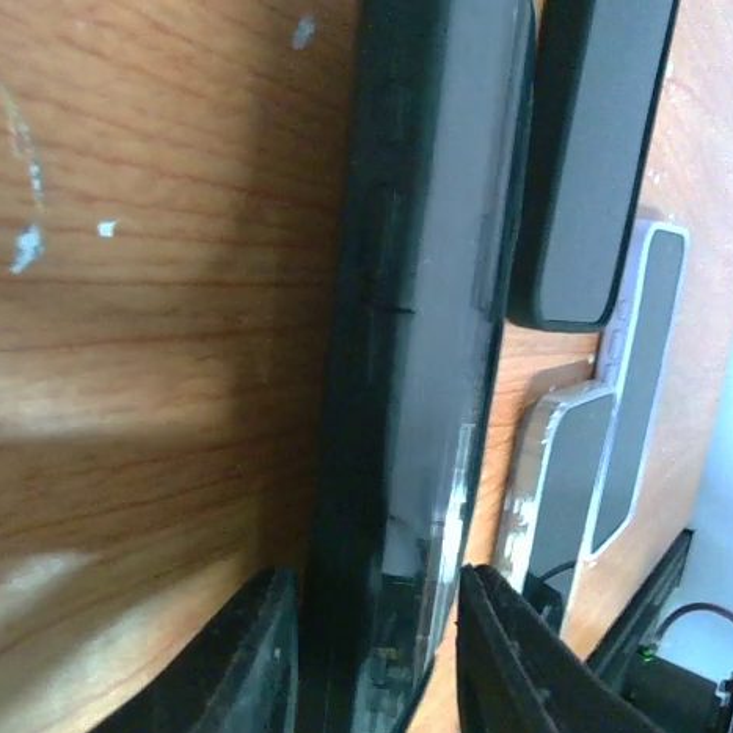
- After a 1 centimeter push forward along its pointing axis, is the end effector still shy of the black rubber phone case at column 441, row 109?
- Yes
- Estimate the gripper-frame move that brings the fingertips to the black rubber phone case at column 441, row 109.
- Right by 9 mm, up by 70 mm and forward by 20 mm
